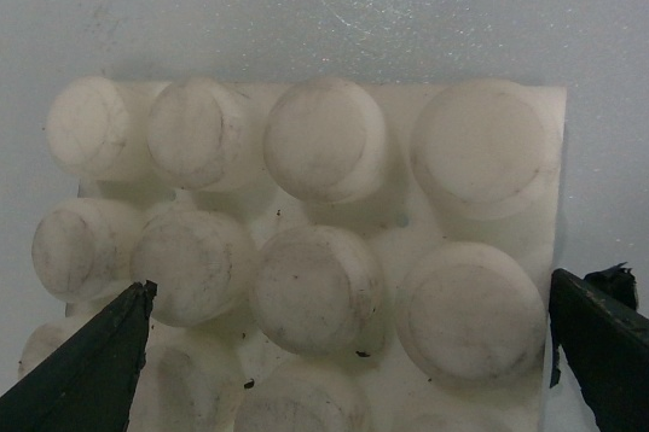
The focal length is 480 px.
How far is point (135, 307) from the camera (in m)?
0.09
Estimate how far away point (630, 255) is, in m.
0.10
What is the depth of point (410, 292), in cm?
9.1
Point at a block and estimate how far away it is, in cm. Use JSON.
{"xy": [342, 239], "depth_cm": 9.6}
